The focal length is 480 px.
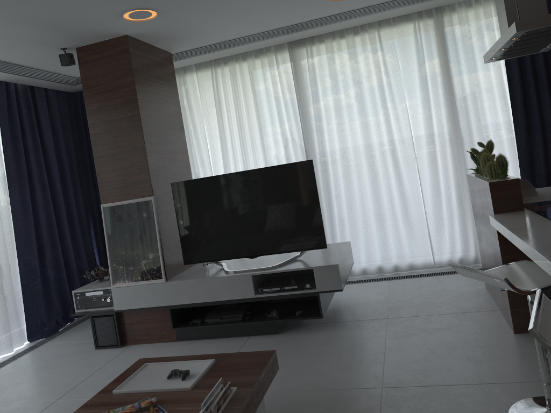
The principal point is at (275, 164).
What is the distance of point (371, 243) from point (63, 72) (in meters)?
3.56

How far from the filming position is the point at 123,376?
244 centimetres

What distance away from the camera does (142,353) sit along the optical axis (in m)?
3.76

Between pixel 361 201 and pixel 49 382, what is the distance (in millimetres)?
3168

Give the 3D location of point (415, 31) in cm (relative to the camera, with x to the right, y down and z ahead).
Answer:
(138, -131, 469)

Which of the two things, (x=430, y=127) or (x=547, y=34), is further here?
(x=430, y=127)

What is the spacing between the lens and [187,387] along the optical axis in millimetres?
2158

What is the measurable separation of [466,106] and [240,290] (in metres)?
2.81

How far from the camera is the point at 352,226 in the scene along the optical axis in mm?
4933

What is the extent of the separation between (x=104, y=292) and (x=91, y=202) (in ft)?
6.22

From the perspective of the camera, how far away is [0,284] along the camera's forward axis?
14.1 ft

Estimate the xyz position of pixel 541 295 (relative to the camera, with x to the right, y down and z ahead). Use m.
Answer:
(0.90, 0.44, 1.60)

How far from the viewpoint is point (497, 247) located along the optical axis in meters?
3.04

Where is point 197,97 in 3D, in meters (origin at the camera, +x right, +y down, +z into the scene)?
(-0.89, -0.76, 5.38)

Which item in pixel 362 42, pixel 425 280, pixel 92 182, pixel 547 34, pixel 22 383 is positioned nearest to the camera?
pixel 547 34

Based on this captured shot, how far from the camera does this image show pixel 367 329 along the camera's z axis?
3454 mm

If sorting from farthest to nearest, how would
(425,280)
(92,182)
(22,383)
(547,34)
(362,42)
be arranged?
1. (92,182)
2. (362,42)
3. (425,280)
4. (22,383)
5. (547,34)

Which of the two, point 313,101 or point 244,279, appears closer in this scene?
point 244,279

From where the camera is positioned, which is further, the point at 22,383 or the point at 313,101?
the point at 313,101

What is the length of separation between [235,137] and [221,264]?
1.70 metres

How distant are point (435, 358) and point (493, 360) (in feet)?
1.05

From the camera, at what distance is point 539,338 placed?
1330 millimetres

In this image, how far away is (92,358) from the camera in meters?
3.82
